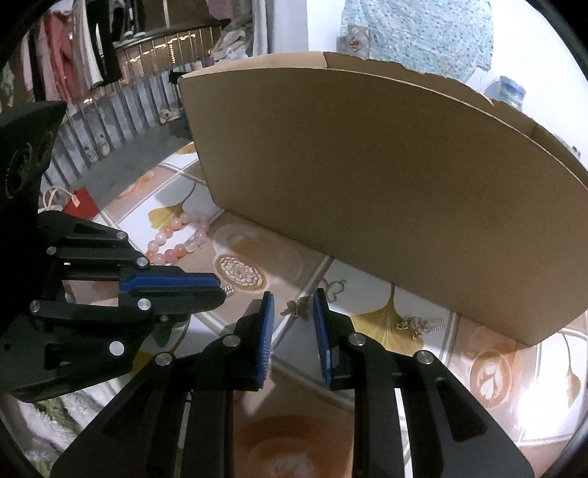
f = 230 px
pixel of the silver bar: [417, 325]
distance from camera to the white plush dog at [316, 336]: Not visible
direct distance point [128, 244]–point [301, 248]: 11.8 centimetres
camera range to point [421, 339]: 10.9 centimetres
